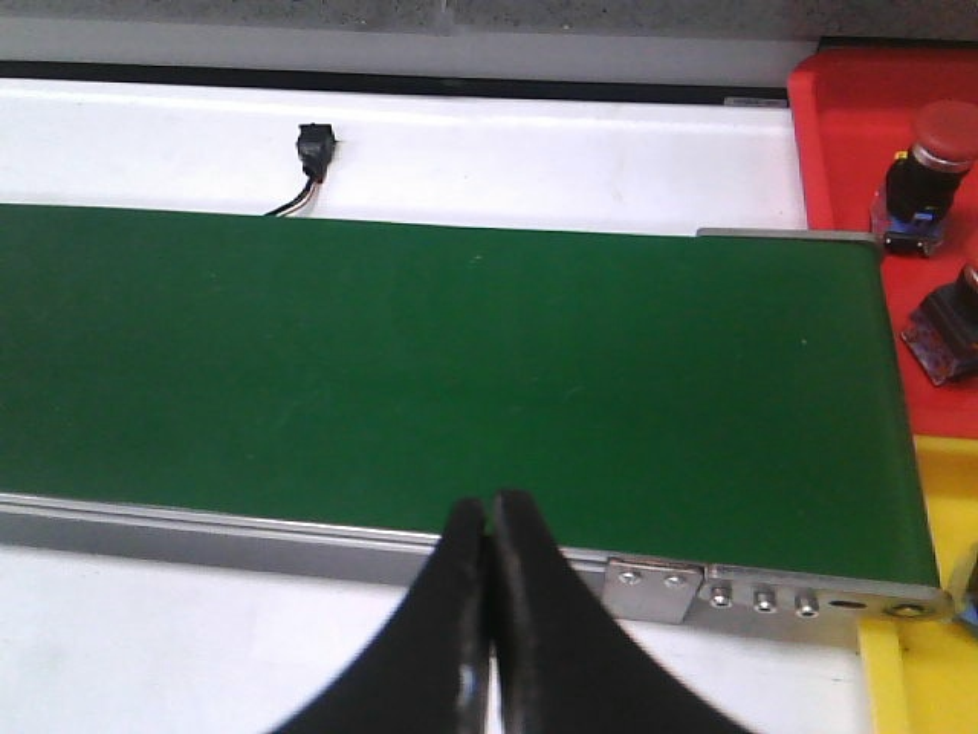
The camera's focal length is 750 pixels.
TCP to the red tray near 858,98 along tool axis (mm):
388
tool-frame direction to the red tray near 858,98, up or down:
up
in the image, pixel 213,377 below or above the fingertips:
above
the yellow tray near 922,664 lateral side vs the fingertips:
right
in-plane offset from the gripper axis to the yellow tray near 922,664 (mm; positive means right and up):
[169, -151]
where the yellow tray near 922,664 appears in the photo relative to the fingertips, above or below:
below
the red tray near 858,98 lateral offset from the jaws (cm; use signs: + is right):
22.0
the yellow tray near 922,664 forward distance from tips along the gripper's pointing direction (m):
0.141
